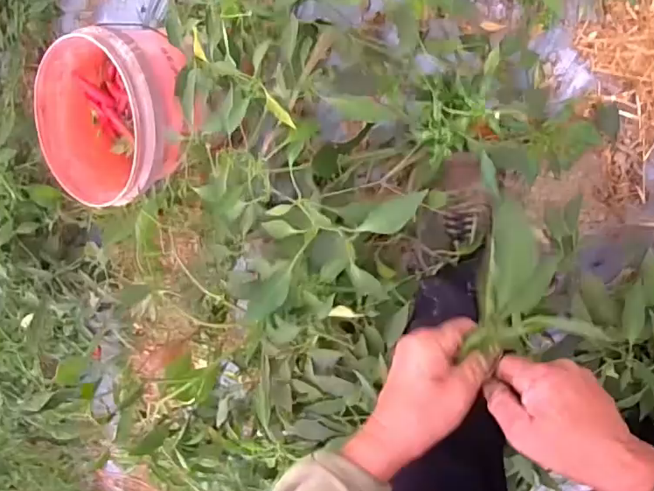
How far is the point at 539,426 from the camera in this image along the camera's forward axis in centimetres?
30.7

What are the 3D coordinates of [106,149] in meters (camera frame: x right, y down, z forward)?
(-0.443, -0.172, 0.980)

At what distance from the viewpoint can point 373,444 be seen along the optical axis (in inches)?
13.47

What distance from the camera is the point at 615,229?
78.5cm

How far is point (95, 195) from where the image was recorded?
914 mm

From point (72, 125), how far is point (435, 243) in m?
0.711

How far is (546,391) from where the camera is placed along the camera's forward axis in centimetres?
31.3

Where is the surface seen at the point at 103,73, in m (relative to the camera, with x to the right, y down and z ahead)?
(-0.445, -0.306, 0.928)

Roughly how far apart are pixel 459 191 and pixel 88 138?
0.701 meters

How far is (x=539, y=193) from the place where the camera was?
803mm

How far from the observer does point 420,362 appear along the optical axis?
1.156ft

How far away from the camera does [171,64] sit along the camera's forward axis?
0.828 meters

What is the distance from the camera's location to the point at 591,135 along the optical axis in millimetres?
733

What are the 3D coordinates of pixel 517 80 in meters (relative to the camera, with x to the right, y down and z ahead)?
(0.266, -0.235, 0.701)
